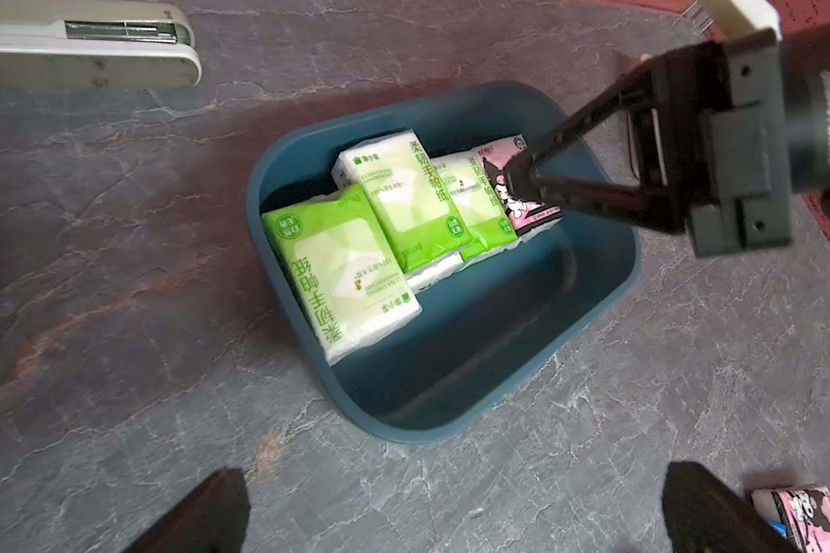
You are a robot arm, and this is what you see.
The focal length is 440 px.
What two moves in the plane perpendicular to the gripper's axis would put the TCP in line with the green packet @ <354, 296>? 0.049 meters to the left, 0.031 meters down
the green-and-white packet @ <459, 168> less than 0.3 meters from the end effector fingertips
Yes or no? Yes
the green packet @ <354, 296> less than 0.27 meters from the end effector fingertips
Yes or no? Yes
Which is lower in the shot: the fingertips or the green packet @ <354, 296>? The fingertips
